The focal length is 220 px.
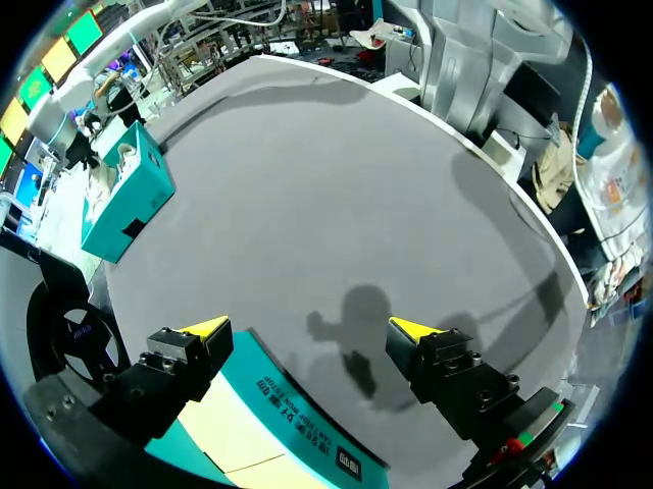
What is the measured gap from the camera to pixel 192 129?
21.74 inches

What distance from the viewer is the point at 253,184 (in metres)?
0.425

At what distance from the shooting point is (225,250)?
382 millimetres

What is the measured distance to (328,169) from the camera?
41.3cm

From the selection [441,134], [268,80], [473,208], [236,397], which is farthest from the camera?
[268,80]

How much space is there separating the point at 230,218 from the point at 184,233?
0.404ft

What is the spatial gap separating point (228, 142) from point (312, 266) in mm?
409

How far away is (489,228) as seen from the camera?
32.8 centimetres

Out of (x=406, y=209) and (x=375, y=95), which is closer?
(x=406, y=209)

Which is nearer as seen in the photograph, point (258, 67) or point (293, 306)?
point (293, 306)

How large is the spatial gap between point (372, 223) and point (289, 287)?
6.97 inches

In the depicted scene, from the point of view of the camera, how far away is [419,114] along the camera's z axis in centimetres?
45.0

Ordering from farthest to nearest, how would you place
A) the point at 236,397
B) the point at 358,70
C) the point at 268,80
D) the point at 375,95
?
the point at 358,70
the point at 268,80
the point at 375,95
the point at 236,397

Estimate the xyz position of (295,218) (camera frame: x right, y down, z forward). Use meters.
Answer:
(-0.043, -0.046, 0.384)

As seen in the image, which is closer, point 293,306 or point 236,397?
point 236,397

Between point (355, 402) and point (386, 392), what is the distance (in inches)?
1.98

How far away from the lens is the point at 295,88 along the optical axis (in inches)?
21.60

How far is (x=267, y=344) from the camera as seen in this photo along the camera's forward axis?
315mm

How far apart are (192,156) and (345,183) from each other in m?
0.441

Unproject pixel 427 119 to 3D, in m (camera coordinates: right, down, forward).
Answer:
(0.279, -0.322, 0.441)

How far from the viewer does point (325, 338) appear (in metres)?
0.309

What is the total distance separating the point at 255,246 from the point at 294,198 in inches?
4.51

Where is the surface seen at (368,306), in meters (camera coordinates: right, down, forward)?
(0.076, 0.096, 0.318)
